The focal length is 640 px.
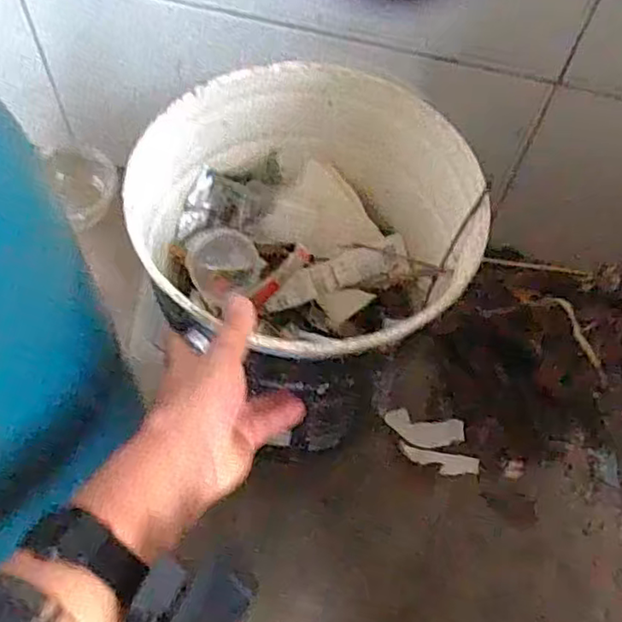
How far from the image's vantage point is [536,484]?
75.4 centimetres

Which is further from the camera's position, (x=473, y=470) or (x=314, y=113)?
(x=473, y=470)

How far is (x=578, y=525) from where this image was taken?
2.410 feet

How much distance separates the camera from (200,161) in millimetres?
639

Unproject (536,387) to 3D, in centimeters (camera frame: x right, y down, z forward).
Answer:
(27.2, 9.2, 77.2)

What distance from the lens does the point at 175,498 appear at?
330 millimetres

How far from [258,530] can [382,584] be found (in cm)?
15.2

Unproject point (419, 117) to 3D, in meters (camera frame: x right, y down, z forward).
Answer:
(0.101, -0.179, 0.594)

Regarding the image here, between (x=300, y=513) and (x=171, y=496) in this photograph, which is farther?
(x=300, y=513)

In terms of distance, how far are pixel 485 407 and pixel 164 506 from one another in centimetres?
53.7

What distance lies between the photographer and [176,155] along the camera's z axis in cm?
60.0

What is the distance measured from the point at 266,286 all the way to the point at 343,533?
0.967 feet

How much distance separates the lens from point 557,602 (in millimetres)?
706

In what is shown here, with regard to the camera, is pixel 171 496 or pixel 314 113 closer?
pixel 171 496

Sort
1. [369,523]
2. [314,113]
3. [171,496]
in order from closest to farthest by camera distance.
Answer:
1. [171,496]
2. [314,113]
3. [369,523]

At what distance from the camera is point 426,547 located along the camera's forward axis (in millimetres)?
727

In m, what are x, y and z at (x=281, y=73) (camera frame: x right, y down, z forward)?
(-0.028, -0.224, 0.607)

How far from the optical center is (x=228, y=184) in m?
0.678

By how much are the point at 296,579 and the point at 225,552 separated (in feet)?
0.280

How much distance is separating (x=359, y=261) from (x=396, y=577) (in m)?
0.352

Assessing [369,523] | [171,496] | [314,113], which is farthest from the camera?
[369,523]

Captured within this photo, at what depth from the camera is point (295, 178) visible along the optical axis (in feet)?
2.365

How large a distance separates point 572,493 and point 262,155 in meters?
0.522
